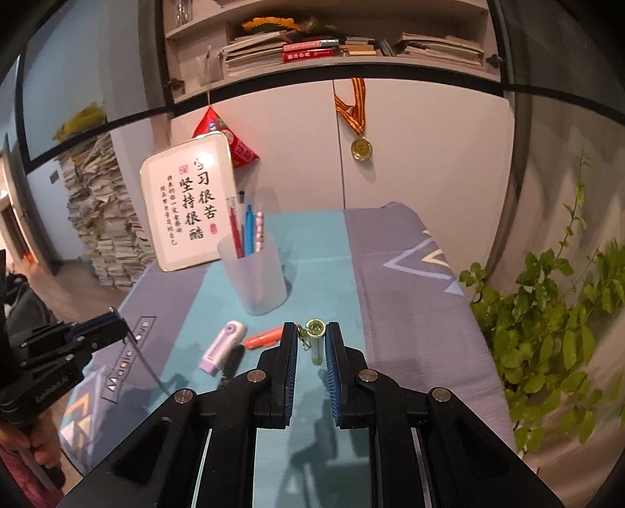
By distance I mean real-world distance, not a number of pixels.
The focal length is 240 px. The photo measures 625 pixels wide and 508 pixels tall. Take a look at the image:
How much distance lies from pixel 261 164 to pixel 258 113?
0.155 meters

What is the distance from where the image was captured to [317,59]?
1.485 ft

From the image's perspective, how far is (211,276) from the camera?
1.293 feet

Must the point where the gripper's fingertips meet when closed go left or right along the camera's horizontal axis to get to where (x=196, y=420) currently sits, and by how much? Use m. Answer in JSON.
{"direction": "left", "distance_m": 0.038}

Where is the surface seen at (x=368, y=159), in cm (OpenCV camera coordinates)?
(15.8, -29.1, 59.7)

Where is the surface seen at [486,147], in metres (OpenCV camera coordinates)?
(0.507, -0.342, 0.492)

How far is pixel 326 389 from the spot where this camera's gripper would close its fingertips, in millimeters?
128

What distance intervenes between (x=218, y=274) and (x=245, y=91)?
0.523 meters

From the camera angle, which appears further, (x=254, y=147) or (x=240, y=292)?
(x=254, y=147)

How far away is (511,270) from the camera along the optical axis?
0.659 metres

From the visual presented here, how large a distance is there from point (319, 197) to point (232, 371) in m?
0.563

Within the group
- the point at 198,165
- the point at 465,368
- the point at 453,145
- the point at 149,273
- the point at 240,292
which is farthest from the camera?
the point at 453,145

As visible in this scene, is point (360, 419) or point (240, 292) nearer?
point (360, 419)

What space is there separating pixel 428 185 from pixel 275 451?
27.57 inches

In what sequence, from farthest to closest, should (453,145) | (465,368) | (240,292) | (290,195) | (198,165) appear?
(290,195) → (453,145) → (198,165) → (240,292) → (465,368)

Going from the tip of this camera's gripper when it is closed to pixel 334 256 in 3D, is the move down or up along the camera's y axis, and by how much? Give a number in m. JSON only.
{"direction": "up", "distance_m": 0.053}

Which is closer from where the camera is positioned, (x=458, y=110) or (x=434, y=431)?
(x=434, y=431)

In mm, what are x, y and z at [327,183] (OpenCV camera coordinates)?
(47, -239, 660)

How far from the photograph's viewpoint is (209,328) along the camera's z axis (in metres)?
0.304

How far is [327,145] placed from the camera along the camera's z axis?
59.2 cm

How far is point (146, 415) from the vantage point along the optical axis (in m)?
0.193

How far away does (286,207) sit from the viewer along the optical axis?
0.728 metres

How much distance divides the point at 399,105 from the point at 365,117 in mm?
98

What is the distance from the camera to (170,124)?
0.578m

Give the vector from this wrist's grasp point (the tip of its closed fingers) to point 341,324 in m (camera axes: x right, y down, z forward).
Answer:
(0.036, 0.034, 0.158)

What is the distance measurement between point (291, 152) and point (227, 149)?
0.870 feet

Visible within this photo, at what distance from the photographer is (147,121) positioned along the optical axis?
512mm
